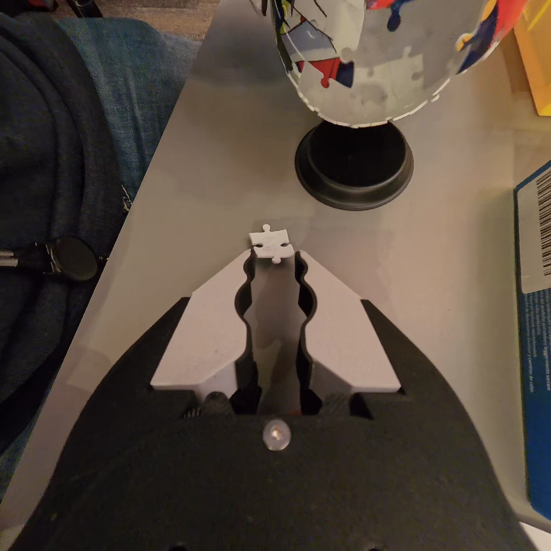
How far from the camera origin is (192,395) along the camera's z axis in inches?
2.41

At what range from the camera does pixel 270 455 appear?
46mm

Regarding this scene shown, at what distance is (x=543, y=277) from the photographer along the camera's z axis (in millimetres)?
131

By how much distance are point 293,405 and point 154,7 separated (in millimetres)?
2364

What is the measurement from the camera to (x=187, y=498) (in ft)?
0.14

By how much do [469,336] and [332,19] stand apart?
0.17m

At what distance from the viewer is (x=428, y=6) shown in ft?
0.27

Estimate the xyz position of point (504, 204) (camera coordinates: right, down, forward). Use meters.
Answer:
(0.163, -0.050, 0.164)

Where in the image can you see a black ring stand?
(354,167)

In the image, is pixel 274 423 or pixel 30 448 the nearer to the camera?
pixel 274 423

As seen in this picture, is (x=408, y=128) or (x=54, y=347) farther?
(x=408, y=128)

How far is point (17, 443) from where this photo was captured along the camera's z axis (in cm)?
14.9

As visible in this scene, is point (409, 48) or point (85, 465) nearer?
point (85, 465)

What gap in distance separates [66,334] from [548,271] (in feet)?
0.98

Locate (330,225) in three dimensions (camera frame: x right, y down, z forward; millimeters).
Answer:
(40, -37, 170)

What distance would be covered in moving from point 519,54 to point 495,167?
0.430 feet

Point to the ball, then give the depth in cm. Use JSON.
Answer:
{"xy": [387, 59], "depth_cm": 9.7}

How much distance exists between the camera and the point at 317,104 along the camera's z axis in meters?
0.13

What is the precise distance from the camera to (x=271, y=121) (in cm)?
20.5
